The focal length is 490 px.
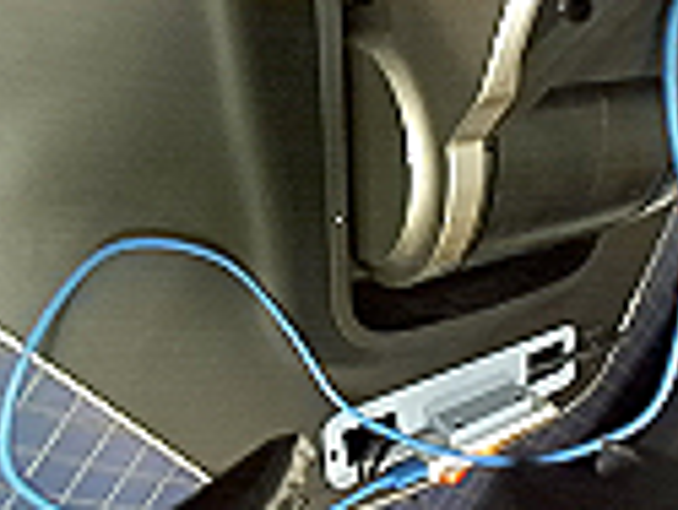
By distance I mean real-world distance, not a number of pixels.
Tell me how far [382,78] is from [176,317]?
14.5 cm

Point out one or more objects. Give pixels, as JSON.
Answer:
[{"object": "blue cable", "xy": [181, 246]}]

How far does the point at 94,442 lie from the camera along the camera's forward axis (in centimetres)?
58.2

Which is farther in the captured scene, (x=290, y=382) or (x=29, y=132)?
(x=290, y=382)

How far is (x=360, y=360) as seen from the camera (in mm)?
289

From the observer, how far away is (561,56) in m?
0.159

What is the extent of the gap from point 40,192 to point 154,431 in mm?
126

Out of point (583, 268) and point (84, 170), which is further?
point (583, 268)

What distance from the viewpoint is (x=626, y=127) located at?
0.209 m

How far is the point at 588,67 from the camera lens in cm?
17.2

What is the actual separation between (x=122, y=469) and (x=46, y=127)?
0.542 m

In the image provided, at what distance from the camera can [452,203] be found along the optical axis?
0.604ft

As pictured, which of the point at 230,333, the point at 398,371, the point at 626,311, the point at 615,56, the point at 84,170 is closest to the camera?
the point at 615,56

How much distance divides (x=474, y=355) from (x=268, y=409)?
0.147 metres

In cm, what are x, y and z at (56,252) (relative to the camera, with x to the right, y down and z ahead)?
(-12.0, -0.1, 21.1)

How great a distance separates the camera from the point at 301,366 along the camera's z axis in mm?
276

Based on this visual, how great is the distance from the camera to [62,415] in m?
0.553

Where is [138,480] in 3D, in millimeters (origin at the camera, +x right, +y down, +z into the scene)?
(-258, 291, 627)
